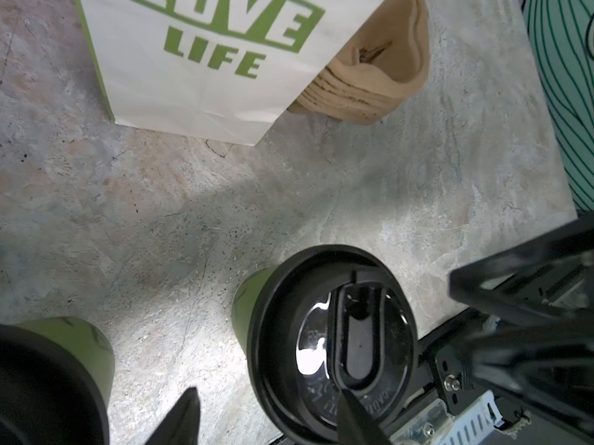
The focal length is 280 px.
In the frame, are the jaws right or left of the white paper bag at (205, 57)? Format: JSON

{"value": "right"}

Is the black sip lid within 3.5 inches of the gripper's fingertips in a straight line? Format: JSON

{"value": true}

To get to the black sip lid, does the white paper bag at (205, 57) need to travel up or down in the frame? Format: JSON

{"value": "down"}

